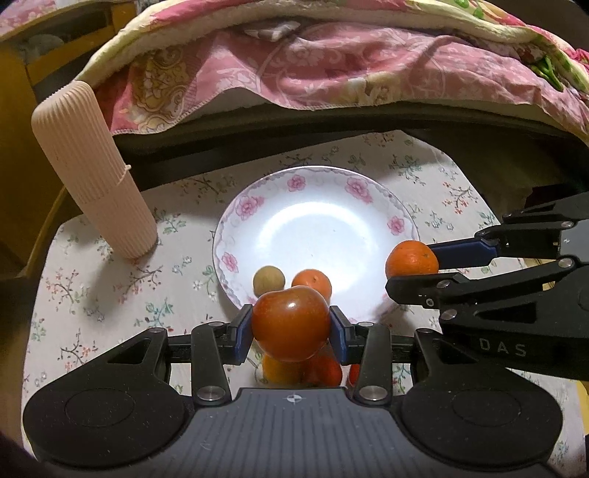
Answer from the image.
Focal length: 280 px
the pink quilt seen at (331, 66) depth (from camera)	244 mm
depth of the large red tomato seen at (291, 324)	118 mm
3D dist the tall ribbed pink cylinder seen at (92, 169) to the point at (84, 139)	27 mm
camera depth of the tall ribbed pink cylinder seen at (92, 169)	165 mm
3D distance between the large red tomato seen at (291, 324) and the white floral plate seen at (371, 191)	192 mm
